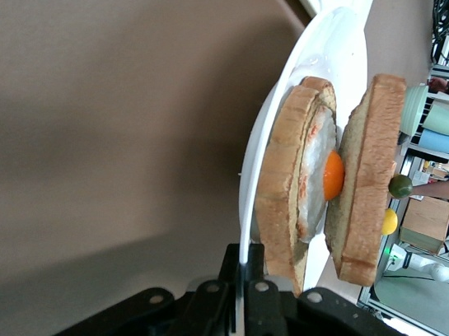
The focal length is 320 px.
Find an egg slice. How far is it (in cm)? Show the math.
Pixel: (321, 137)
Opposite edges: (304, 241), (326, 107)
Size in the image = √((326 − 304)² + (241 − 107)²) = 136 px
Physical size ≈ 7.8 cm
Depth = focal length × physical size / size in the image = 320 × 7.8 / 136 = 18.4 cm
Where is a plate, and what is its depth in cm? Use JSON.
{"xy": [329, 51], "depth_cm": 22.0}
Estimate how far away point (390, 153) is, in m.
0.17
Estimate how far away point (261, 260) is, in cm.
14.4
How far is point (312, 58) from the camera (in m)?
0.20
